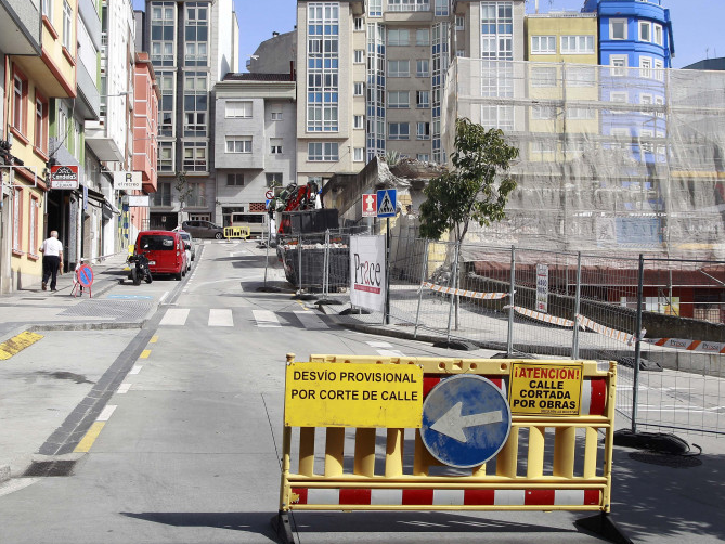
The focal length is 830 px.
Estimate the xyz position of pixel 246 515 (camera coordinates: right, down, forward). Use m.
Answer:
(-0.81, 1.69, 5.81)

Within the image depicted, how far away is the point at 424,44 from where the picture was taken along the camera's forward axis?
78759mm

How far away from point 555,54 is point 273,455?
67081mm

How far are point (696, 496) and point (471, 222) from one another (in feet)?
63.6

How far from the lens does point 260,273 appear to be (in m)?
36.0

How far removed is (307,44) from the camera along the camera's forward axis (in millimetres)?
75604

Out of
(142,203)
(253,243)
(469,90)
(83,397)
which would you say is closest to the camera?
(83,397)

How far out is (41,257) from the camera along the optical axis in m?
28.3

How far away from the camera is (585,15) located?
67.9 m

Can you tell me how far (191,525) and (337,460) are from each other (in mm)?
1089

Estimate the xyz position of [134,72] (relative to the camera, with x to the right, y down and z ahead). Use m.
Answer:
(-16.06, -14.12, 58.84)

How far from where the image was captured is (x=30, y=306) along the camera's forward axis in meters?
19.8

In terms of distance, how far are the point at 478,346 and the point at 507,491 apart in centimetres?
1052

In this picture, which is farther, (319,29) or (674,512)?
(319,29)

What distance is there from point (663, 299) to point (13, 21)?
15.9 m

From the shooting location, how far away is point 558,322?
12779 mm

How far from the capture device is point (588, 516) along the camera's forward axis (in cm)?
608

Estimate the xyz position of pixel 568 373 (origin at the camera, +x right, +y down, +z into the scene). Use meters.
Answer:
(1.39, 0.68, 5.60)

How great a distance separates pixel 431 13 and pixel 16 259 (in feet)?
201

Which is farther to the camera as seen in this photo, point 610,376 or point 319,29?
point 319,29

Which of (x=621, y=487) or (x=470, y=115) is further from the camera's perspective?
(x=470, y=115)

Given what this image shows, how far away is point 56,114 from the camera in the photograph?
30.6 meters

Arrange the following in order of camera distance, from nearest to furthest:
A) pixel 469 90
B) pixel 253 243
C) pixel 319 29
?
pixel 469 90
pixel 253 243
pixel 319 29
